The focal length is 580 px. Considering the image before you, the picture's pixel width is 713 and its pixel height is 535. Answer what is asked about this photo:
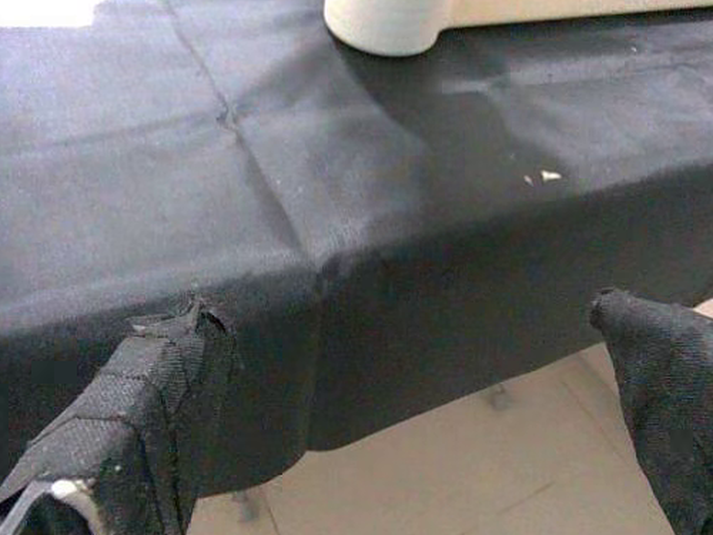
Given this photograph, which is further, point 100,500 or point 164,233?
point 164,233

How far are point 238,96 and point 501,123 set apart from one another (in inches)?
4.14

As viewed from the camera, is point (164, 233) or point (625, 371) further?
point (164, 233)

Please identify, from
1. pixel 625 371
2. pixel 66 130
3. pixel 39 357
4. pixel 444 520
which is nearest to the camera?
pixel 625 371

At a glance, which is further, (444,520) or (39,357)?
(444,520)

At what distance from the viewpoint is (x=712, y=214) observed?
0.859 feet

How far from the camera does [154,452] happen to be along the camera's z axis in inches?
2.81

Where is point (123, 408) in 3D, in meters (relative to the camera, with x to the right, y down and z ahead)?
(-0.027, 0.016, 0.067)

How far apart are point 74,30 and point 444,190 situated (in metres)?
0.157

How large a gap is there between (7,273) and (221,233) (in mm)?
56

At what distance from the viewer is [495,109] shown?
0.242 meters

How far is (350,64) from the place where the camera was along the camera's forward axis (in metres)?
0.245

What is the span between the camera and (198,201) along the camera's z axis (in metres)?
0.182

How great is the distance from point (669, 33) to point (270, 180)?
27.0 cm

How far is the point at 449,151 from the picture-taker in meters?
0.219

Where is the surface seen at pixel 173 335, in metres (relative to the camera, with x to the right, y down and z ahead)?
(-0.026, 0.010, 0.083)

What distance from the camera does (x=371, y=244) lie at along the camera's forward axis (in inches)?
7.21

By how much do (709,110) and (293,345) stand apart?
23.6cm

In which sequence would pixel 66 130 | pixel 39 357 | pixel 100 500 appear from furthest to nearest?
pixel 66 130 > pixel 39 357 > pixel 100 500

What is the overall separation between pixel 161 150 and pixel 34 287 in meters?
0.064

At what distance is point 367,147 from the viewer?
0.213m

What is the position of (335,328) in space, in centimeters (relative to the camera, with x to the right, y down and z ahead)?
(-0.6, 2.0, 18.6)

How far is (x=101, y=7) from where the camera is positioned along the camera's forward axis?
241 millimetres
